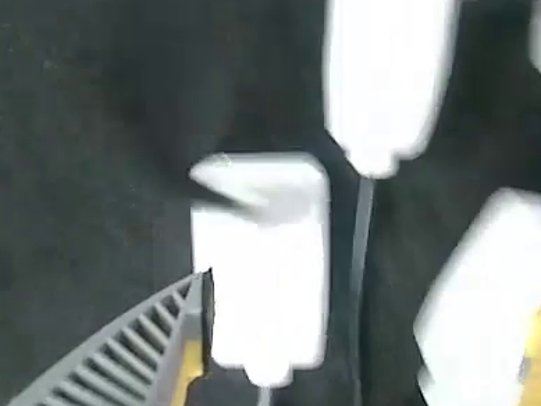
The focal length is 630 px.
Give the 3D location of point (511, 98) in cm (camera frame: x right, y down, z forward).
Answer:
(5.5, -2.4, 14.7)

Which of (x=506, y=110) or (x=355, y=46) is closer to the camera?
(x=355, y=46)

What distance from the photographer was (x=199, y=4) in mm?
145

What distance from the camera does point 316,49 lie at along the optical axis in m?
0.147

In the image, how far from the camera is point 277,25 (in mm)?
146

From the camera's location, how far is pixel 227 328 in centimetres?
16.6

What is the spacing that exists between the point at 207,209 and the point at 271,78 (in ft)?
0.120

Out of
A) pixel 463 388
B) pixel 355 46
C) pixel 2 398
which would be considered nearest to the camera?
pixel 355 46

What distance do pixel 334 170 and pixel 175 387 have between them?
2.84 inches

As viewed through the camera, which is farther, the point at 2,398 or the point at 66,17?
the point at 2,398

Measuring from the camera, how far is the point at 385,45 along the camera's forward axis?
119 millimetres

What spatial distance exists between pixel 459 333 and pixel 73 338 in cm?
10.5

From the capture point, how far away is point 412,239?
0.160 m

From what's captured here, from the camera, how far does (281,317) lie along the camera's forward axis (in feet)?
0.533

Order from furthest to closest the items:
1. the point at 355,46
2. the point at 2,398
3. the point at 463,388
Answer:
the point at 2,398 > the point at 463,388 > the point at 355,46

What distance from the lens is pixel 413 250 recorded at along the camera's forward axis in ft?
0.529

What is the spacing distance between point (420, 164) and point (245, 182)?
0.043 metres

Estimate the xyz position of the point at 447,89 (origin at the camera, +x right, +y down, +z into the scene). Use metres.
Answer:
(0.041, -0.026, 0.148)

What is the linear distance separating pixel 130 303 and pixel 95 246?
1.9 cm

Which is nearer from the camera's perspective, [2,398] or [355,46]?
[355,46]

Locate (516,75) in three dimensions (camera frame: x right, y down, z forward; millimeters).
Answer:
(55, -29, 146)

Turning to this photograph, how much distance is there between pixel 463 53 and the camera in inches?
5.70

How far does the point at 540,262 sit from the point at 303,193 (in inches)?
2.12
